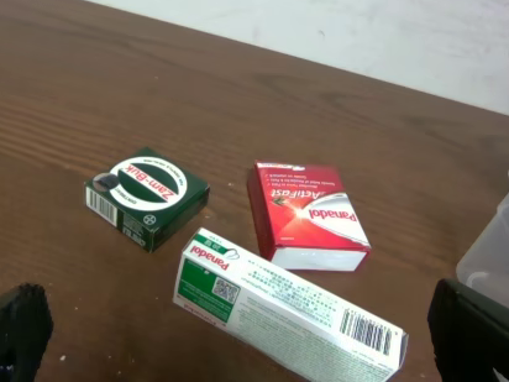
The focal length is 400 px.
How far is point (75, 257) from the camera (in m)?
0.260
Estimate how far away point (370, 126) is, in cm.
47.1
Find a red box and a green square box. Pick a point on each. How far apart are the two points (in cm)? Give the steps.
Red box: at (310, 233), depth ≈ 27.8 cm
Green square box: at (146, 195), depth ≈ 27.9 cm
Offset in the image plane ≈ 11.7 cm
Depth offset = 27.9 - 27.8 = 0.1 cm
Straight-line distance = sqrt(offset in the image plane^2 + depth offset^2) = sqrt(11.7^2 + 0.1^2) = 11.7 cm
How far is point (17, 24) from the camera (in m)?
0.504
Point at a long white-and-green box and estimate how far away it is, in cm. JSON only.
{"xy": [319, 334], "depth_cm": 20.0}
